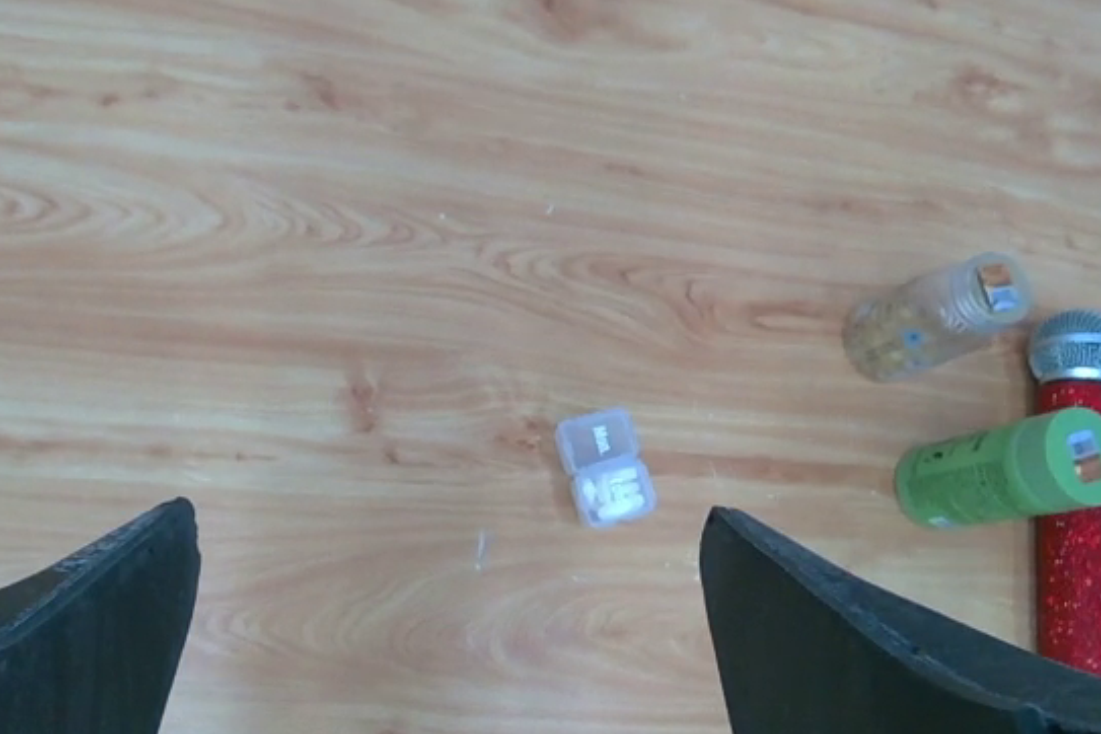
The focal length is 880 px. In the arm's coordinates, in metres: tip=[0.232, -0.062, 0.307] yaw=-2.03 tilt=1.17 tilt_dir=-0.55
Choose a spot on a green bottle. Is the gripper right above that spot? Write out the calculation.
Green bottle: pixel (1041, 465)
Where the gripper would land: (326, 615)
Error right in the image ≈ 0.335 m
Error up in the image ≈ 0.071 m
Image right, in the arm's axes = (cos(yaw), sin(yaw)) = (cos(-2.03), sin(-2.03)) = (-0.443, -0.896)
Image up, in the arm's axes = (-sin(yaw), cos(yaw)) = (0.896, -0.443)
Move = error right · image right + error up · image up = 0.335 · (-0.443, -0.896) + 0.071 · (0.896, -0.443) = (-0.085, -0.332) m
Target = tip + move = (0.232, -0.062) + (-0.085, -0.332) = (0.147, -0.394) m
Distance to move = √((-0.085)² + (-0.332)²) = 0.343 m
Lined up (within 0.02 m)? 0.343 ≥ 0.02, so no
